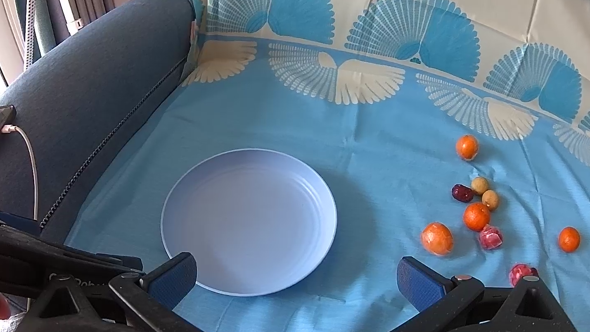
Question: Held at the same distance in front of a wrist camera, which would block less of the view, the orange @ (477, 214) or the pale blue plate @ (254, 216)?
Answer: the orange

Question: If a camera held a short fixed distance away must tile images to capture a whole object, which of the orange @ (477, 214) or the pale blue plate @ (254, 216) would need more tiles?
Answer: the pale blue plate

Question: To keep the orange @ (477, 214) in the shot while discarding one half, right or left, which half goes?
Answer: left

